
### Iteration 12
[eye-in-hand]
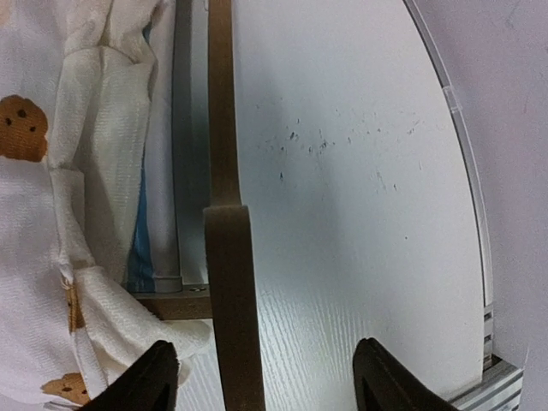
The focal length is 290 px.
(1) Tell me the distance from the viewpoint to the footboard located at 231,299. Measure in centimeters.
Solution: Approximately 10.8 cm
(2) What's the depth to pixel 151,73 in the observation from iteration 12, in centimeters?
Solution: Approximately 20.8 cm

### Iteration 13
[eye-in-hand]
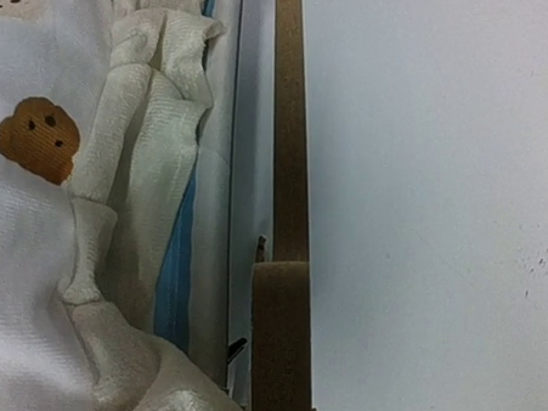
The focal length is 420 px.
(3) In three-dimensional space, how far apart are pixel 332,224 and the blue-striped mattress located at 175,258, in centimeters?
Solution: Approximately 17.2 cm
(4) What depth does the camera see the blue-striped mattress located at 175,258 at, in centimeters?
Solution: Approximately 18.0 cm
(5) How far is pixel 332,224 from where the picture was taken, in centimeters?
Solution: Approximately 32.6 cm

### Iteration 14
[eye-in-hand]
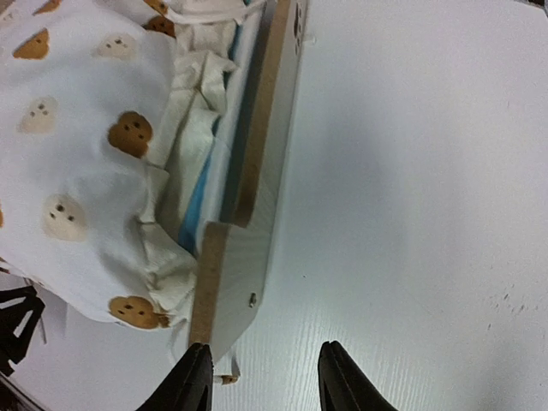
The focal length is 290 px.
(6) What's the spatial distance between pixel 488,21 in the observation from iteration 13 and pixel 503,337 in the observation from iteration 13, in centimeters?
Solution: Approximately 34.3 cm

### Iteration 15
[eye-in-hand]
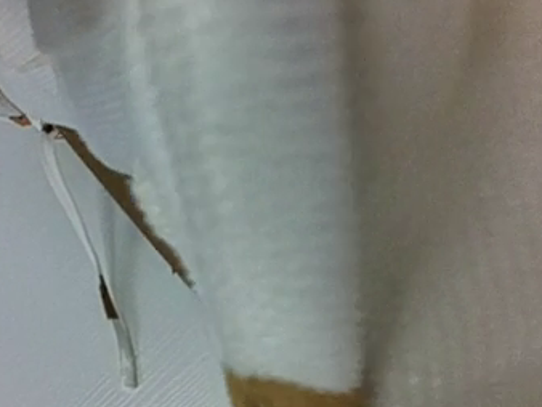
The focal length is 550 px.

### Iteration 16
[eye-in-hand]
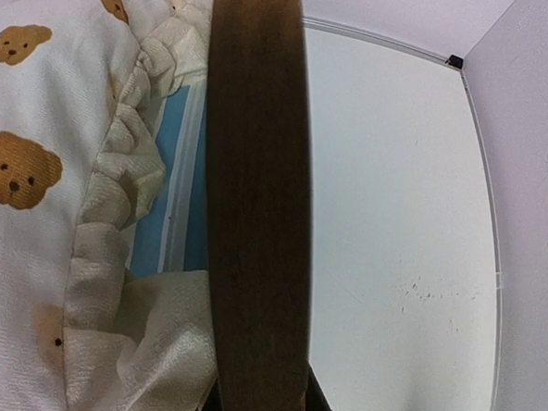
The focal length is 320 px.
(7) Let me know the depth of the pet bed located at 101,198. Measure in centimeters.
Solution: Approximately 15.4 cm
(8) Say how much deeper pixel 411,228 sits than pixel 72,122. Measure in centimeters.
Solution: Approximately 24.6 cm
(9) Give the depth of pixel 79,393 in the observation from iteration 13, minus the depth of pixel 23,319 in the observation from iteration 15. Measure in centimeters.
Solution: -25.4 cm
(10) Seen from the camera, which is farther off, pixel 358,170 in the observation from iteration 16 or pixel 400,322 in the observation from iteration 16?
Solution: Pixel 358,170 in the observation from iteration 16
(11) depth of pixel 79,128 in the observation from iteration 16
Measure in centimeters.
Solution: Approximately 14.8 cm
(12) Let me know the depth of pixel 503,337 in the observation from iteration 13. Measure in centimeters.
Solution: Approximately 29.1 cm
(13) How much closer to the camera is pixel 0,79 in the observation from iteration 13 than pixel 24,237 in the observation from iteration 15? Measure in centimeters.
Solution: 25.9 cm
